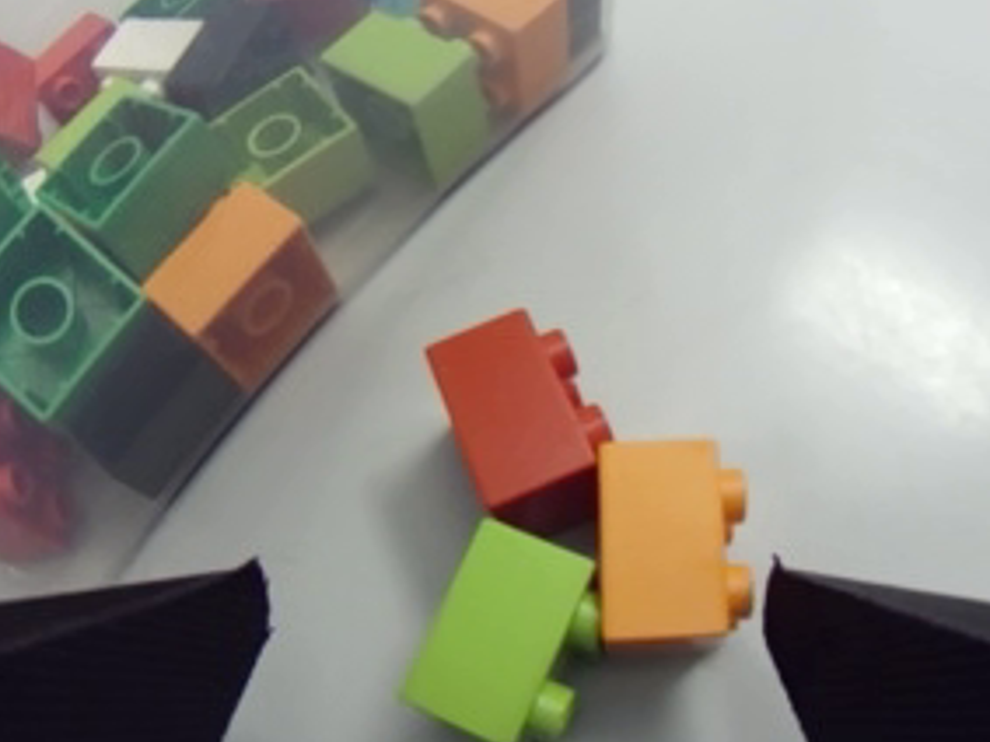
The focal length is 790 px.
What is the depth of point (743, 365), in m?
0.16
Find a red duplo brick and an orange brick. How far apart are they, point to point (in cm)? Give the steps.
Red duplo brick: at (526, 425), depth ≈ 12.7 cm
Orange brick: at (239, 285), depth ≈ 14.0 cm
Gap in the image plane ≈ 5.8 cm
Depth gap = 14.0 - 12.7 = 1.3 cm
Distance = √(gap in the image plane² + depth gap²) = √(5.8² + 1.3²) = 5.9 cm
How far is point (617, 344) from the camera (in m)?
0.17
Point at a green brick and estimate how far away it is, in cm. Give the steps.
Location: (519, 614)
Edge pixels: (470, 734), (557, 546)
Span in pixels = √((557 - 470)² + (734 - 546)²) = 207 px
Physical span ≈ 3.1 cm
Distance from the camera = focal length × physical span / span in pixels = 790 × 3.1 / 207 = 11.8 cm
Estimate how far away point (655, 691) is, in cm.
13.5
